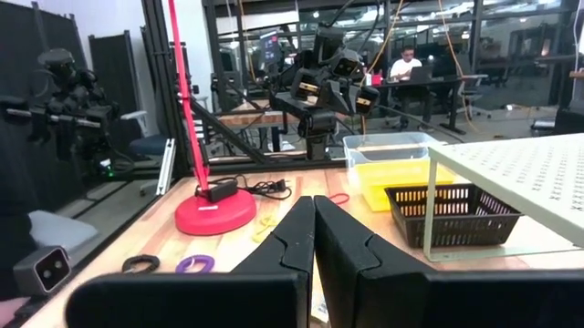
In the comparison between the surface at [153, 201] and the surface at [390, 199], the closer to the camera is the surface at [390, 199].
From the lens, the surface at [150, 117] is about 3.321m away.
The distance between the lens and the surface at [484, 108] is 4.631m.
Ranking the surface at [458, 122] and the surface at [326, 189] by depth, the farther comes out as the surface at [458, 122].
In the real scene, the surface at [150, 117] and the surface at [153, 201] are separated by 3.014m, point to point.
